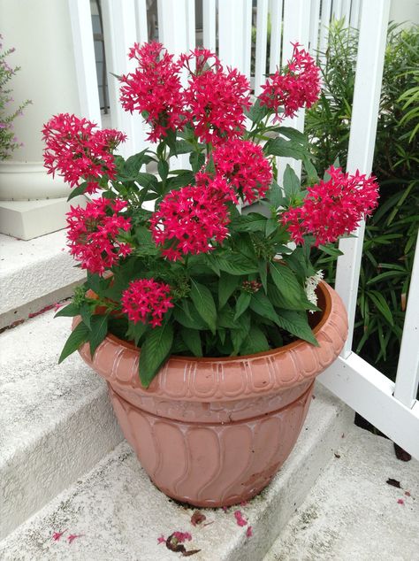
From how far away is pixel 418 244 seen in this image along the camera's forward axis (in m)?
1.07

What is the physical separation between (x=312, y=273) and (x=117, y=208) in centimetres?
44

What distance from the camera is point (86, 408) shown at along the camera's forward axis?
3.94 ft

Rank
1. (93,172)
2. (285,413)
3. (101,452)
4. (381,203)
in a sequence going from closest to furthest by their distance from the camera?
(93,172)
(285,413)
(101,452)
(381,203)

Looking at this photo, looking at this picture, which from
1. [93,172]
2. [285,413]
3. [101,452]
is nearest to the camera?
[93,172]

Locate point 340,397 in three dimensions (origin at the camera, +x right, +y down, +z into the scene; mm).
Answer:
(363, 324, 1412)

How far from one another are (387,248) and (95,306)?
101 cm

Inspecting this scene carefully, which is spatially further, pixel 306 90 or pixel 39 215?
pixel 39 215

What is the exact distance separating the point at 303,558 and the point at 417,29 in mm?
1595

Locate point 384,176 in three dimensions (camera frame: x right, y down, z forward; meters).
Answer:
(0.54, -0.32, 1.57)

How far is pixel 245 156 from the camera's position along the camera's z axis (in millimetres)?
734

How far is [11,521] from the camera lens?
1.09 m

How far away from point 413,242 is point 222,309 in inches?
31.0

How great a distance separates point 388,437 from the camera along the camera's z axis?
1448mm

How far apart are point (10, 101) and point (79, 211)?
3.38 ft

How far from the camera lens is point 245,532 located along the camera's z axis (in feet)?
3.69

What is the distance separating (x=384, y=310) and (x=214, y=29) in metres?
1.12

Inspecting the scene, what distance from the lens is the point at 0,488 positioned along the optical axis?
41.3 inches

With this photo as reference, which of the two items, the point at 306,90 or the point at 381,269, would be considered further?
the point at 381,269

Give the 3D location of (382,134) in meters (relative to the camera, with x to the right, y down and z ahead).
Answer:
(0.51, -0.43, 1.51)

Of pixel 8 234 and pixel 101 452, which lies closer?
pixel 101 452

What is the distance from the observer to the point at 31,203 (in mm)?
1673

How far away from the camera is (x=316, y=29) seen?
2.23 meters
